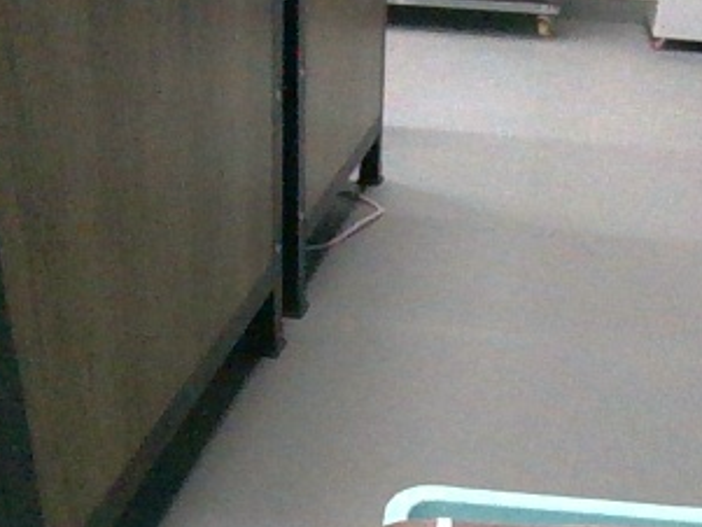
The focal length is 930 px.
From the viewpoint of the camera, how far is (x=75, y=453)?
0.725 metres

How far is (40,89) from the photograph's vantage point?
25.25 inches

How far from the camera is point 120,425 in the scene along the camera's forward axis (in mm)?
800

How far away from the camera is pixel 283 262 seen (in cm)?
133.9

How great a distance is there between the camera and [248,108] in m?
1.069

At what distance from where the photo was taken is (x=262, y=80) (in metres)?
1.105
